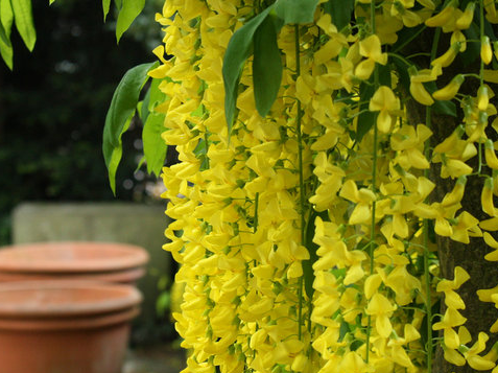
Prompt: From the green leaf near (122, 115), how far is the spot at (288, 205) (inches)?
Response: 5.2 inches

Prompt: please estimate depth for the spot at (290, 87)
Answer in inches.
Response: 25.8 inches

Prompt: In this picture, how far from the camera is the green leaf near (122, 115) (inches)?
Response: 28.7 inches

